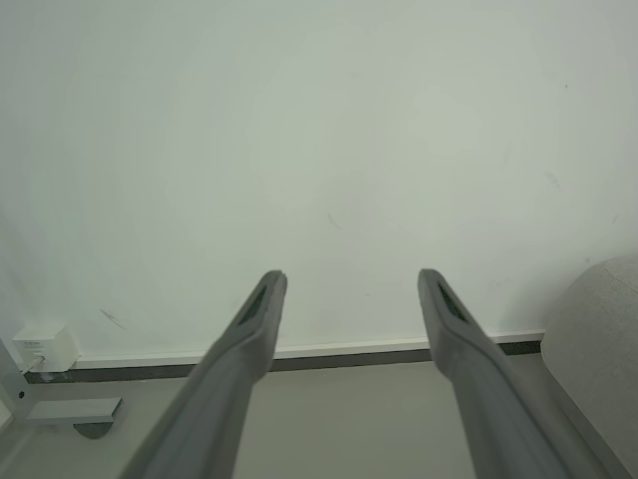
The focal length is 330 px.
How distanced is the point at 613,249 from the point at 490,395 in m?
0.840

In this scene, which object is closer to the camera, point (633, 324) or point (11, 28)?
point (633, 324)

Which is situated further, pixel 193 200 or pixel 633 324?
pixel 193 200

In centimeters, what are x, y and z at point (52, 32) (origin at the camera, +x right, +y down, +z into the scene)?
(-39.5, -30.7, 49.7)

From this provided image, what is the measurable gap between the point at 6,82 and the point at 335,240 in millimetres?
588

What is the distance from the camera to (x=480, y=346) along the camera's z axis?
0.071 metres

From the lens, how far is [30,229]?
61.7 cm

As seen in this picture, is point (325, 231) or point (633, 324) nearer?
point (633, 324)

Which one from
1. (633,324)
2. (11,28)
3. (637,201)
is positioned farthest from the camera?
(637,201)

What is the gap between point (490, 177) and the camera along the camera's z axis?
0.583 metres

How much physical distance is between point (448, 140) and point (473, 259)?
0.254m

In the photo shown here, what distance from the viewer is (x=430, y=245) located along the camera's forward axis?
638mm

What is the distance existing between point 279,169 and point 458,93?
32.6 centimetres

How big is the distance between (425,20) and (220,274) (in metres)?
0.565

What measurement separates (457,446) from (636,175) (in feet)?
2.073

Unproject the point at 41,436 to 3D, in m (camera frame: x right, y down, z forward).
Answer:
(-0.546, 0.387, 0.629)

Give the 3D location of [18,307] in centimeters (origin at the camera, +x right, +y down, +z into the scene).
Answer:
(-61.8, 14.1, 68.2)

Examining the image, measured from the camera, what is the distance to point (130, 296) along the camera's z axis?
0.675 meters

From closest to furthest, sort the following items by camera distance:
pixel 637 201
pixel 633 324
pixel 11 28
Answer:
1. pixel 633 324
2. pixel 11 28
3. pixel 637 201

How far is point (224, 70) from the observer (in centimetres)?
51.9

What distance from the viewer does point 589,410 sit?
472 mm

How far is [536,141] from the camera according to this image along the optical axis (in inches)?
21.92

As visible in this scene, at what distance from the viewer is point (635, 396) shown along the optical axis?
390 millimetres
